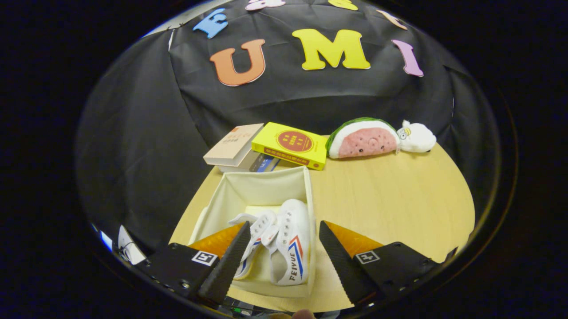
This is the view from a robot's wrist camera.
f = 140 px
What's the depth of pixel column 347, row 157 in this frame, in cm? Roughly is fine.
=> roughly 52 cm
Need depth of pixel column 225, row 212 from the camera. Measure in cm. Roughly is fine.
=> roughly 28 cm
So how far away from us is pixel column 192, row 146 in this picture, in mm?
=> roughly 802 mm
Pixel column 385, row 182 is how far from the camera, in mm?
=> roughly 377 mm
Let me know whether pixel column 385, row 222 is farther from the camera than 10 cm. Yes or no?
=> yes
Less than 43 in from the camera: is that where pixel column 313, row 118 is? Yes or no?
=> yes
